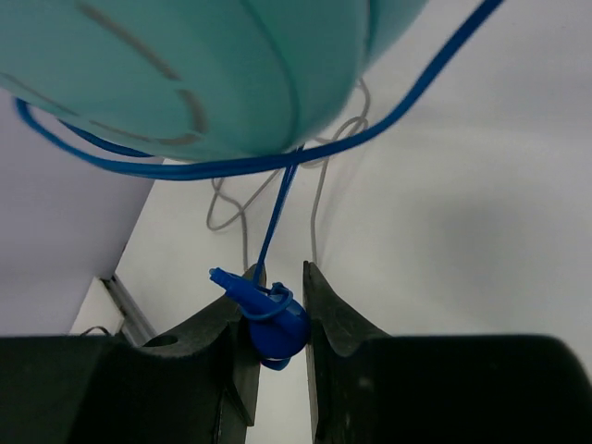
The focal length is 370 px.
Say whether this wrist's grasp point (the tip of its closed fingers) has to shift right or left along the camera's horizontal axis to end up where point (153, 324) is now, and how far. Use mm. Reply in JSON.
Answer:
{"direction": "left", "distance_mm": 198}

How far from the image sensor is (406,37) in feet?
1.145

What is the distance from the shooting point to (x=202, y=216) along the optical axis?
0.505m

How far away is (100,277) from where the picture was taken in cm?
70.8

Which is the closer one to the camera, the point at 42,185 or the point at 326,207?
the point at 326,207

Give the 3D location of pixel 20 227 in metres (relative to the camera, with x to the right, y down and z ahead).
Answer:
(-0.466, 0.004, 0.608)

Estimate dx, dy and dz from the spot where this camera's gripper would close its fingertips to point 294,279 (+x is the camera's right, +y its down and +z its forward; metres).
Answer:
(0.002, 0.034, 0.205)

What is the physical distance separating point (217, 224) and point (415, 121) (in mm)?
275

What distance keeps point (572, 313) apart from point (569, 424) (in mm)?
222

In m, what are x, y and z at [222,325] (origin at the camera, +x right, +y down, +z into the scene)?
(-0.018, 0.023, 0.085)

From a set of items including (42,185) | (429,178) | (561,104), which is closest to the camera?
(561,104)

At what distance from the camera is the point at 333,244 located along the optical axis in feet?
1.098

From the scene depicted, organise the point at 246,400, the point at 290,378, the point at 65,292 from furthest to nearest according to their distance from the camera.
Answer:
the point at 65,292 → the point at 290,378 → the point at 246,400

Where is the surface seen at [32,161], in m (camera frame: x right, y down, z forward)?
(-0.435, -0.104, 0.592)

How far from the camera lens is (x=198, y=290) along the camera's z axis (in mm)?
459

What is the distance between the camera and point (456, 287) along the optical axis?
0.250 m

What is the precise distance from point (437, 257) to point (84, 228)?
0.637m

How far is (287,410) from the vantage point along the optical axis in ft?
1.030

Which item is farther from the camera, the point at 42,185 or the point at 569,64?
the point at 42,185

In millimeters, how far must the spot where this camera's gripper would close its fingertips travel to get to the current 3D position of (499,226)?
170

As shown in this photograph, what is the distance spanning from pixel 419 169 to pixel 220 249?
26.0 centimetres

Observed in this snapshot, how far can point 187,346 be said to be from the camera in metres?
0.070

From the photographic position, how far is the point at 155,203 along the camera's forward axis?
2.041 feet

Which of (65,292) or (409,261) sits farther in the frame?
(65,292)

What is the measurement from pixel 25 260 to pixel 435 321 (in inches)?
26.69

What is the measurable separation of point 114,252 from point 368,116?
582 mm

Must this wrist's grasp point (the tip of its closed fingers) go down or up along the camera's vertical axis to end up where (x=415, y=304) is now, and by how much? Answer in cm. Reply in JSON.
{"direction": "down", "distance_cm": 3.9}
